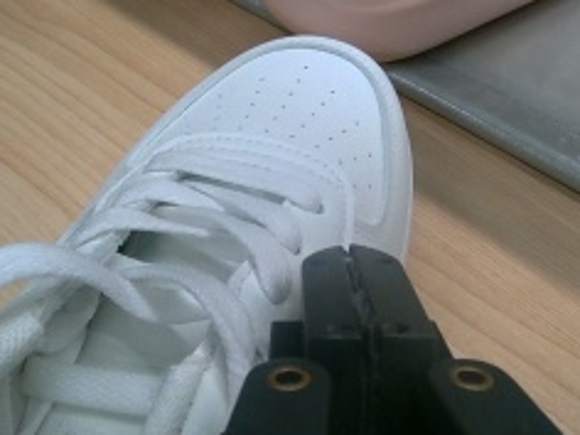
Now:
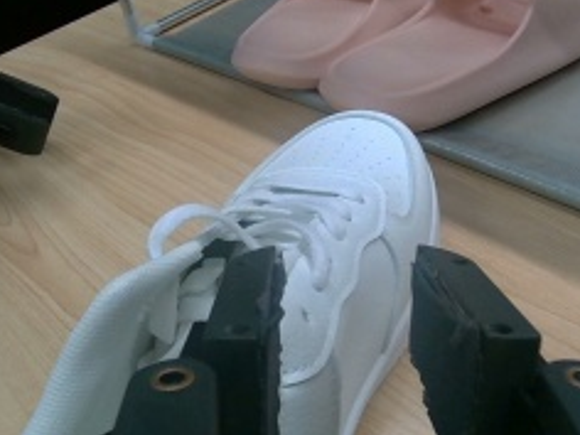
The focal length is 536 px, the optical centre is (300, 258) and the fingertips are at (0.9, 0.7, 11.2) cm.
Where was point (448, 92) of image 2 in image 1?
[426, 11]
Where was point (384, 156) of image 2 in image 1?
[350, 118]
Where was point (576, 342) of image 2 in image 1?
[565, 377]
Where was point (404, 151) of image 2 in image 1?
[378, 111]
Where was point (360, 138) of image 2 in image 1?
[315, 85]
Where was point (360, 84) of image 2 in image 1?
out of view
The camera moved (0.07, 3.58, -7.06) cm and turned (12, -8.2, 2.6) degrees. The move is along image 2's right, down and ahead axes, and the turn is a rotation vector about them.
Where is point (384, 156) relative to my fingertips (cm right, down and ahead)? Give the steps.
In image 1: (350, 118)
Lens distortion: small
With the camera's turn undone = (350, 118) rotated by (-12, 8.2, -2.6) degrees = (422, 228)
Parallax in y = 228 - 156 = 72 px
Pixels from centre = 228 - 258 = -30 px
Depth = (focal length * move down - pixels from centre * move ahead) / parallax = (536 * 3.58 - (-30) * (-7.06)) / 72 = (1918.88 - 211.8) / 72 = 1707.08 / 72 = 23.7 cm
Right of the camera = (x - centre x) * depth / focal length = (384 - 300) * 23.7 / 536 = 3.7 cm
Down from the camera = (y - centre y) * depth / focal length = (156 - 258) * 23.7 / 536 = -4.5 cm
From the fingertips = (right, down, depth) - fingertips = (3.7, -4.5, 23.7) - (0.9, 0.7, 11.2) = (2.8, -5.2, 12.5) cm
Between the fingers? no
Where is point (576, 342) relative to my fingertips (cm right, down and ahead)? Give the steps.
In image 1: (565, 377)
Lens distortion: small
With the camera's turn undone = (565, 377) rotated by (-12, 8.2, -2.6) degrees = (703, 504)
Parallax in y = 504 - 342 = 162 px
Pixels from centre = 504 - 258 = 246 px
Depth = (focal length * move down - pixels from centre * move ahead) / parallax = (536 * 3.58 - 246 * (-7.06)) / 162 = (1918.88 - (-1736.76)) / 162 = 3655.64 / 162 = 22.6 cm
Right of the camera = (x - centre x) * depth / focal length = (576 - 300) * 22.6 / 536 = 11.6 cm
Down from the camera = (y - centre y) * depth / focal length = (342 - 258) * 22.6 / 536 = 3.5 cm
From the fingertips = (right, down, depth) - fingertips = (11.6, 3.5, 22.6) - (0.9, 0.7, 11.2) = (10.7, 2.8, 11.4) cm
Between the fingers? no
